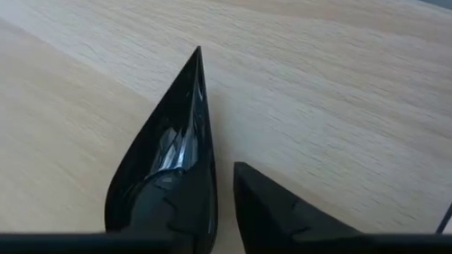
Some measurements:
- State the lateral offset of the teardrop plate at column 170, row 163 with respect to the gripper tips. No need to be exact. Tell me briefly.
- Best guess: 2 centimetres to the left.
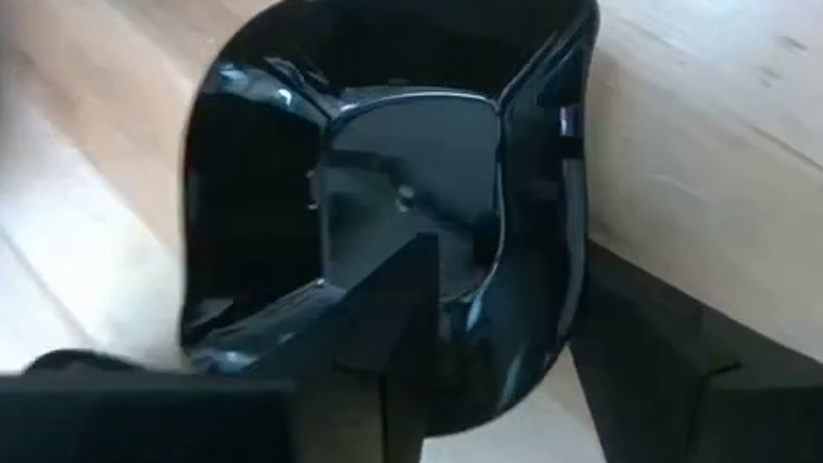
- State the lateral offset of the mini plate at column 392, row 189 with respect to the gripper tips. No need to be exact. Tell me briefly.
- Best guess: 2 centimetres to the left.
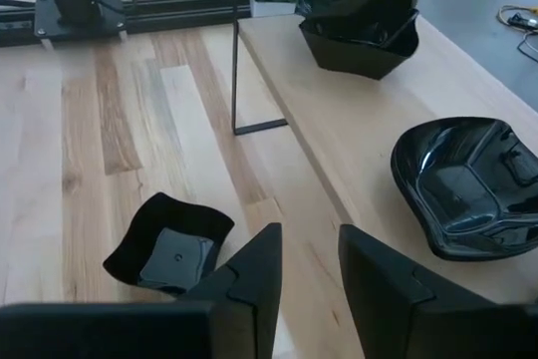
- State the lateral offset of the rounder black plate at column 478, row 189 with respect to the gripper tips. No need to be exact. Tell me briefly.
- Best guess: 10 centimetres to the right.
